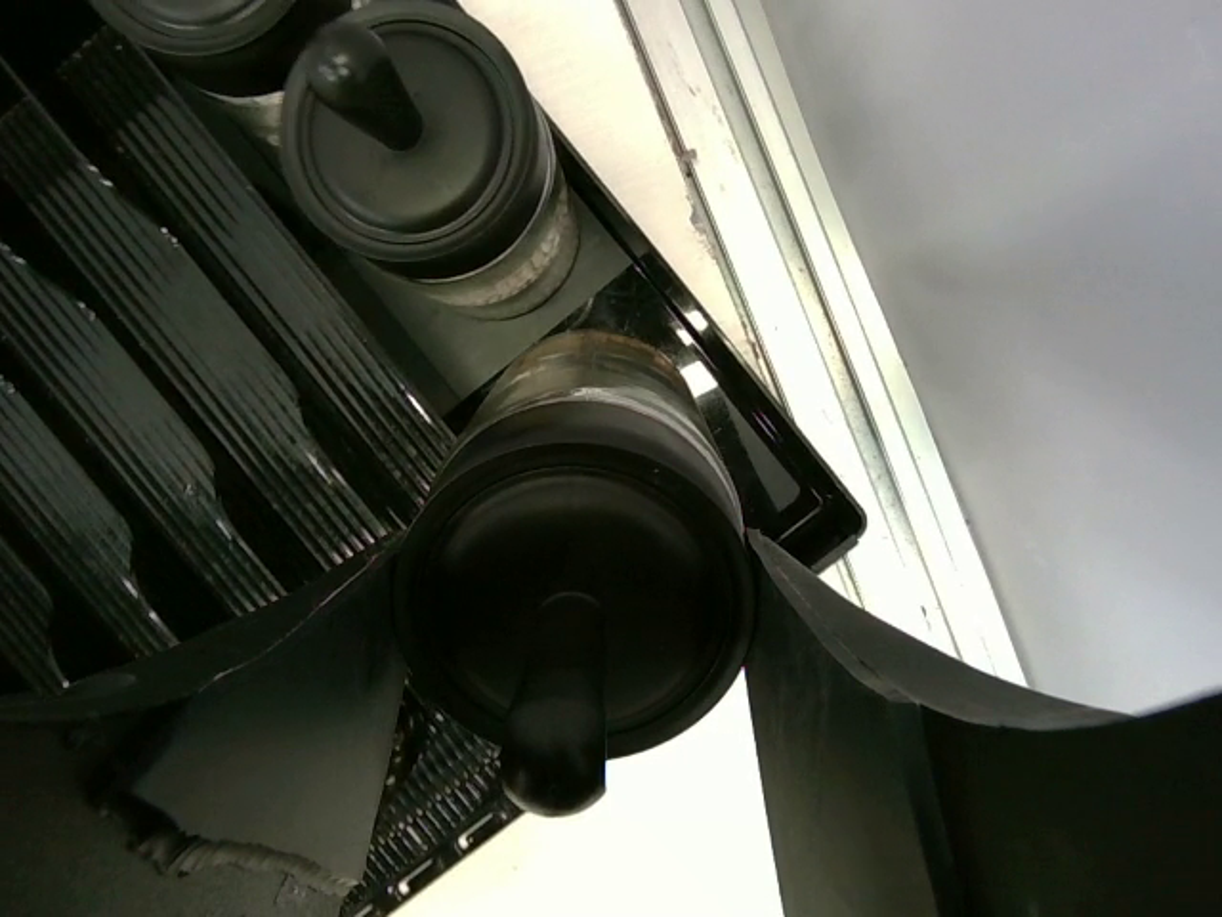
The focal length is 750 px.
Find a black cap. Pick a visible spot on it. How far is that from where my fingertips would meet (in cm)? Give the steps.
Where the fingertips would meet: at (579, 553), depth ≈ 14.9 cm
Black cap: at (434, 205), depth ≈ 17.7 cm
Forward = object depth − fingertip depth = 17.7 − 14.9 = 2.8 cm
Right of the fingertips ≈ -3.6 cm
Down from the fingertips ≈ -7.9 cm
Distance = √(forward² + right² + down²) = √(2.8² + (-3.6)² + (-7.9)²) = 9.1 cm
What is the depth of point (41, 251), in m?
0.28
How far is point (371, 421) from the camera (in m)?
0.28
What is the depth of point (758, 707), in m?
0.13
